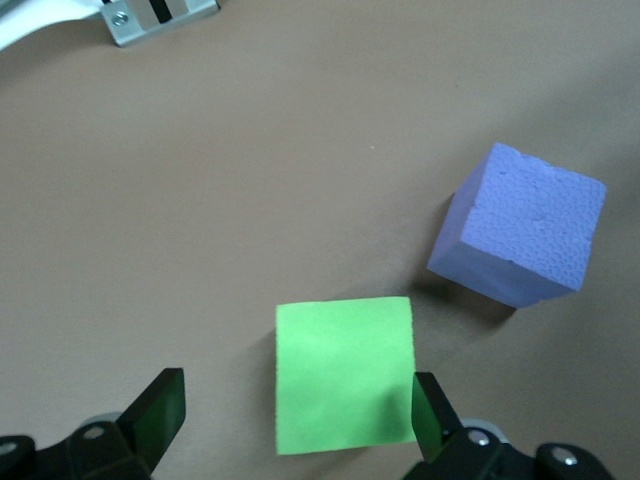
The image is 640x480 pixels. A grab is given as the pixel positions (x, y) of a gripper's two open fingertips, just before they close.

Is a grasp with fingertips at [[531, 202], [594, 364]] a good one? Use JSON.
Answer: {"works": false, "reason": "finger_hits_object"}

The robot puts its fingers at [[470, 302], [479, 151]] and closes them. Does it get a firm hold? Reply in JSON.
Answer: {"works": true}

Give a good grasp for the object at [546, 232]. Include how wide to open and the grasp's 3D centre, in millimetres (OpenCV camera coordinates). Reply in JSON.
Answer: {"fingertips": [[463, 166], [553, 307]], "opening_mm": 90, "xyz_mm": [100, -6, 211]}

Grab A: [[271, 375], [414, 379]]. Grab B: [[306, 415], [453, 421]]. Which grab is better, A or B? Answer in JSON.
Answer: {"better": "A", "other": "finger_hits_object"}

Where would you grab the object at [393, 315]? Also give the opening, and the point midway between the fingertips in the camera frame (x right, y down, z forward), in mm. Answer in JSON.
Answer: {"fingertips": [[261, 371], [424, 368]], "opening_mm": 80, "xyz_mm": [10, 61, 189]}

